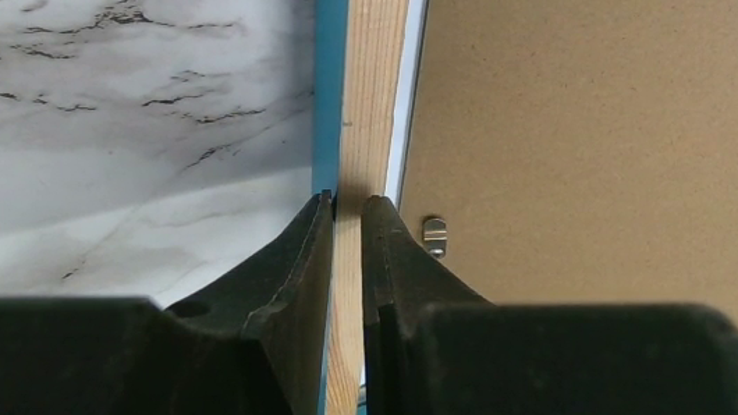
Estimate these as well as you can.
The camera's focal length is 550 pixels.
if the hand moves 8.8 cm straight ahead, does it still fall short of the brown backing board seen at (614, 146)
Answer:
No
Is the gripper more to the left than the brown backing board seen at (614, 146) is?
Answer:
Yes
